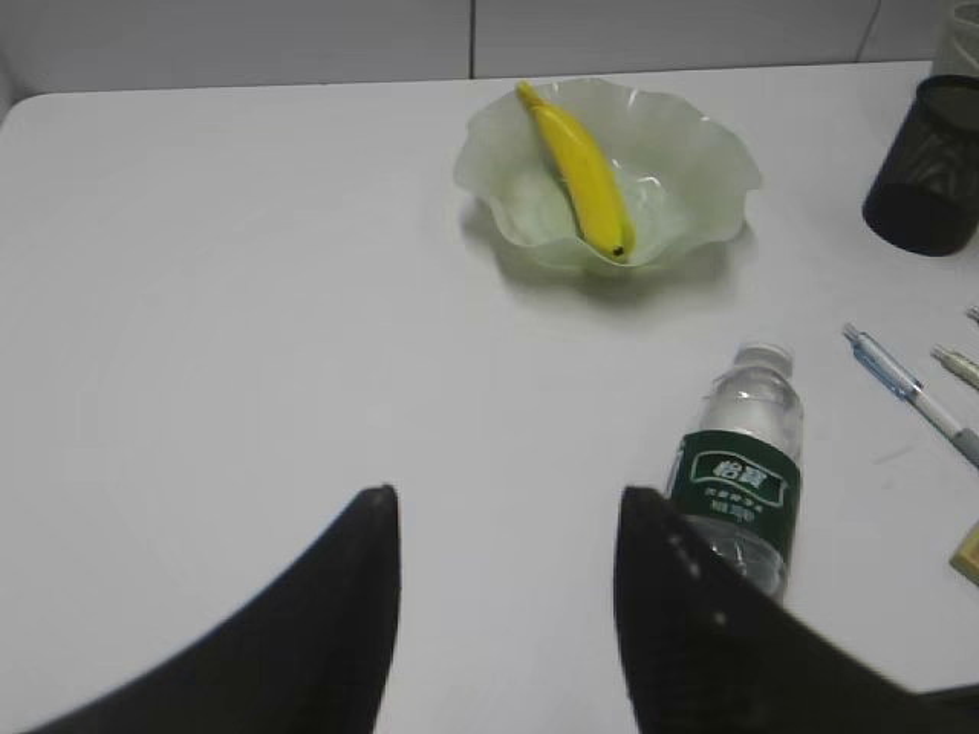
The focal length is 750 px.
Is the bottle at (742, 473) leftward or rightward of the gripper?
(1) right
(2) left
=> 1
the depth at the bottle at (742, 473)?
(1) 161 mm
(2) 352 mm
=> 2
